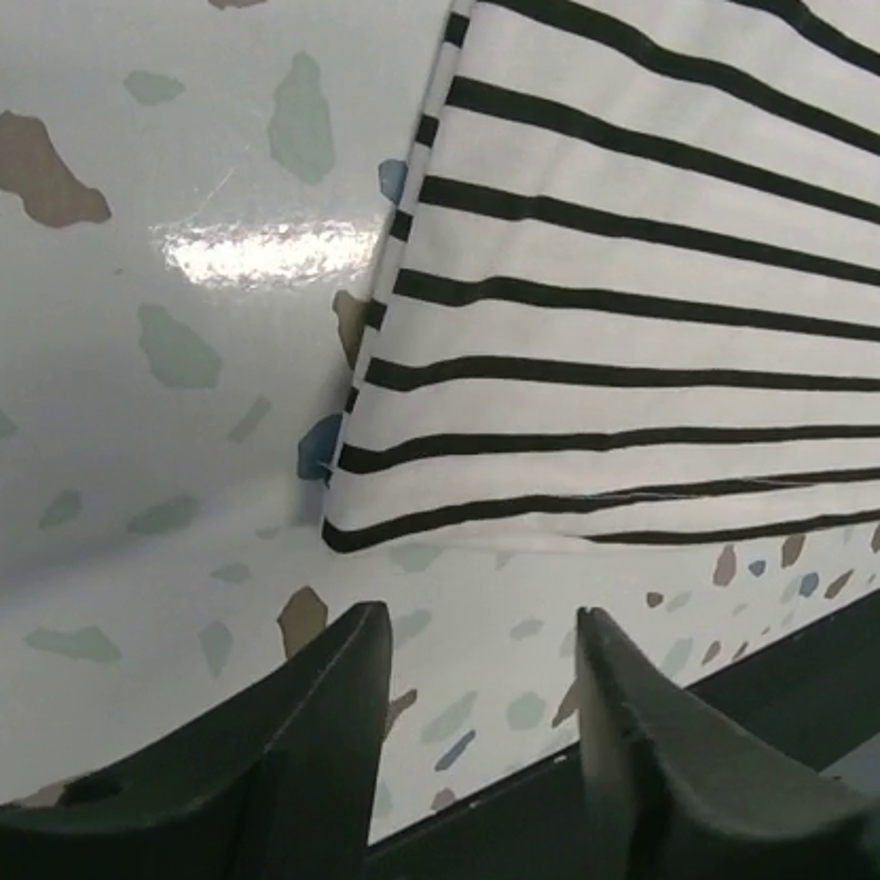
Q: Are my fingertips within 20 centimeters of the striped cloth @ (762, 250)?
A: Yes
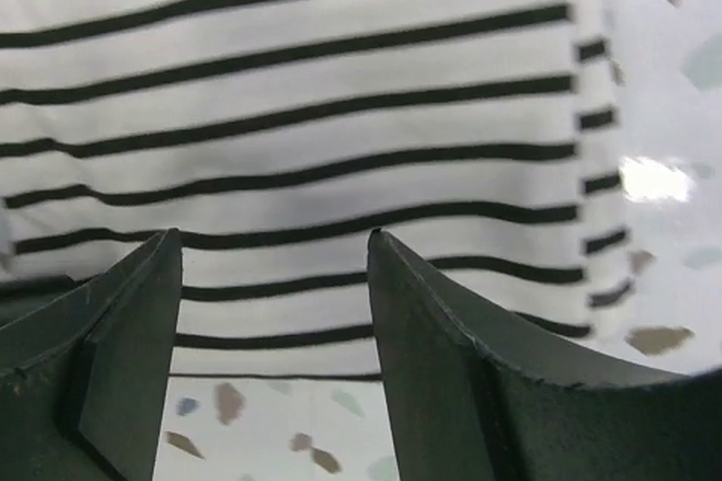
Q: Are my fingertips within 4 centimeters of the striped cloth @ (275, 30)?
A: No
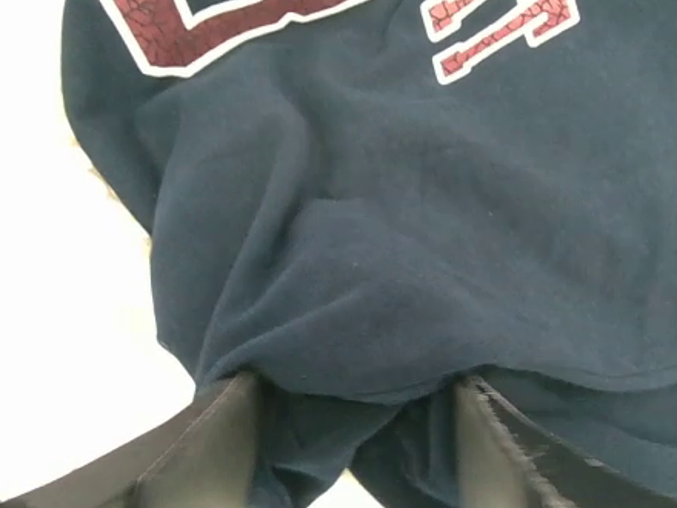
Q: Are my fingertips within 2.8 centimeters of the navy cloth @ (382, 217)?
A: No
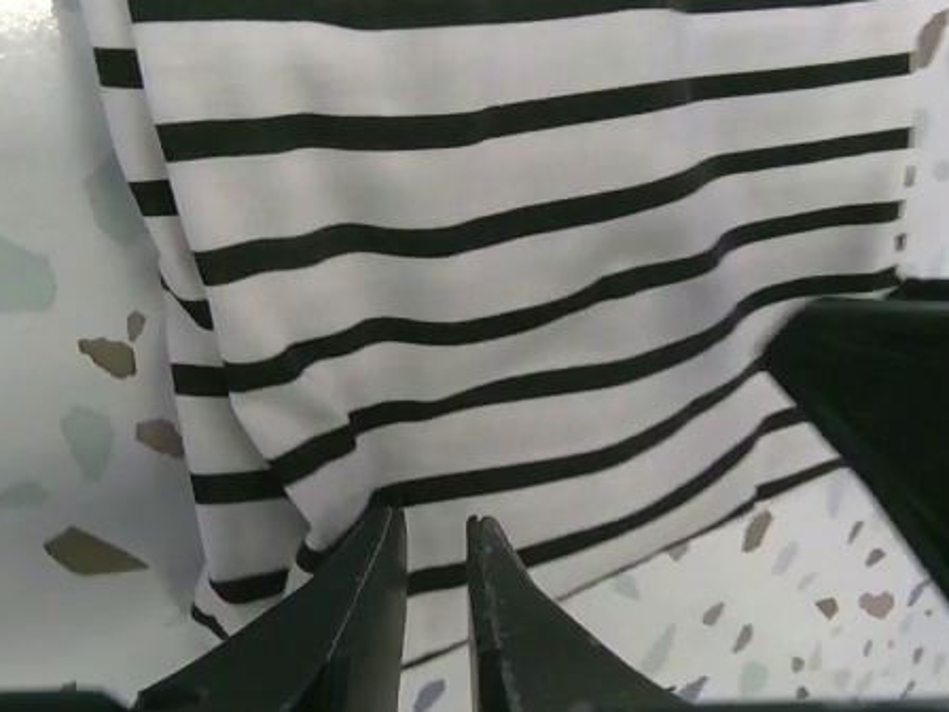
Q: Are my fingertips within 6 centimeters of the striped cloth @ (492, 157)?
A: No
